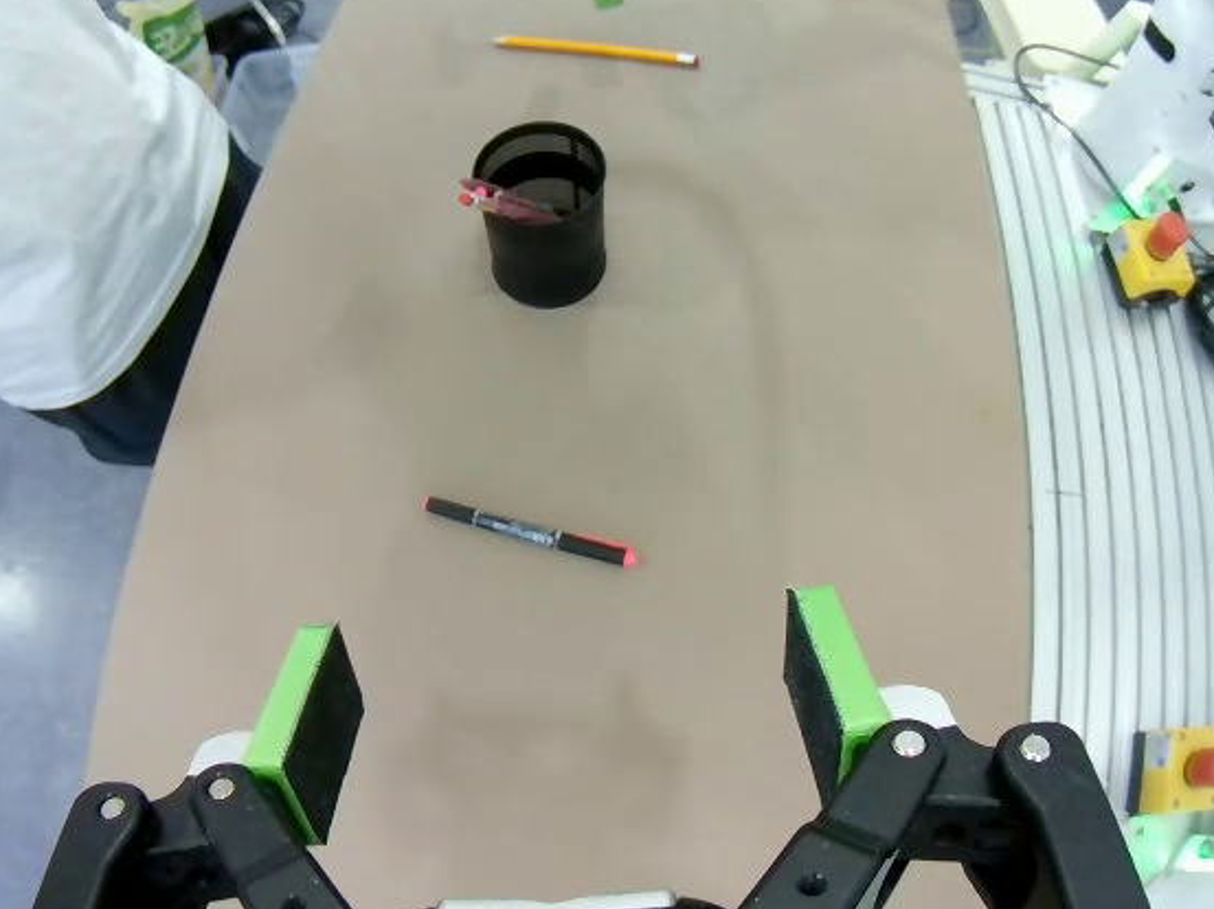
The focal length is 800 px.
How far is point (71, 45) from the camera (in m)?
0.509
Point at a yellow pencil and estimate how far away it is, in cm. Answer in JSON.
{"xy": [506, 42], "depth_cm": 65.7}
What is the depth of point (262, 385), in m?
0.541
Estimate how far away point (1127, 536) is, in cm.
58.5
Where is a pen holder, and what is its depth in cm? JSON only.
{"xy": [549, 163], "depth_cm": 51.1}
